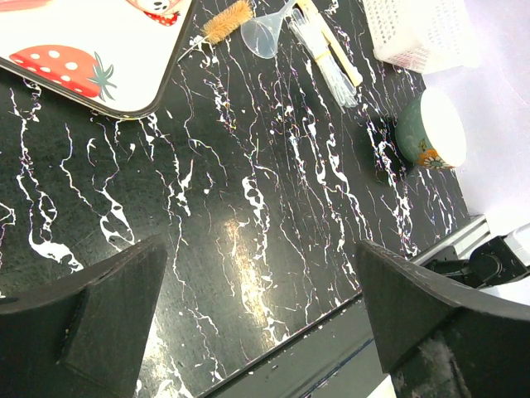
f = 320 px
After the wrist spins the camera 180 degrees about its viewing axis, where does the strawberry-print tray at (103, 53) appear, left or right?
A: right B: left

A

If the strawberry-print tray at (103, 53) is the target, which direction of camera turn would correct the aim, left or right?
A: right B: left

B

